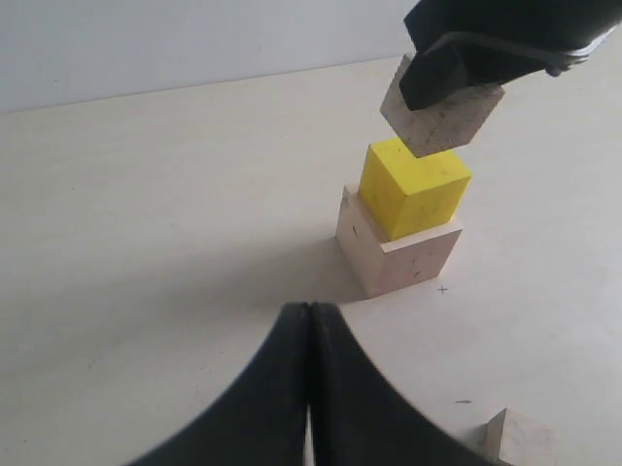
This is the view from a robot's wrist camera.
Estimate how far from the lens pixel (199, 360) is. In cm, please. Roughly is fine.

40cm

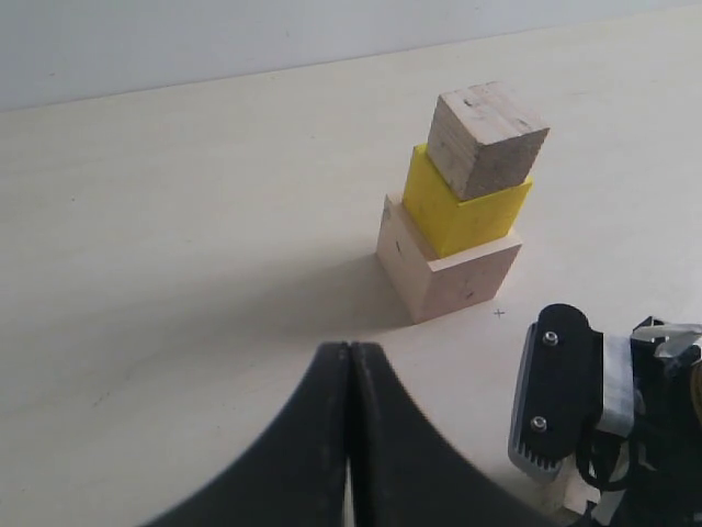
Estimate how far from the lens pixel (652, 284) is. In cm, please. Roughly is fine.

49cm

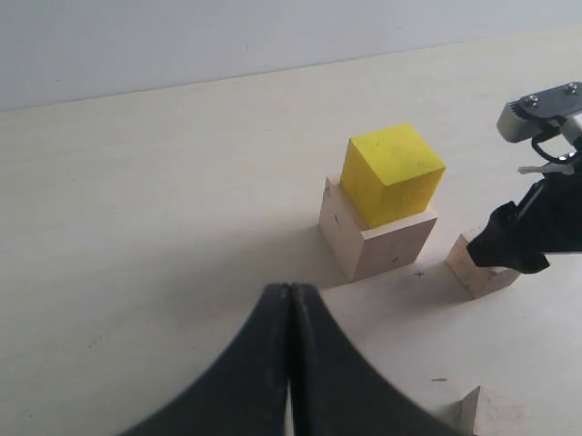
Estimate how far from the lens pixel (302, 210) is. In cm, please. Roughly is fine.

51cm

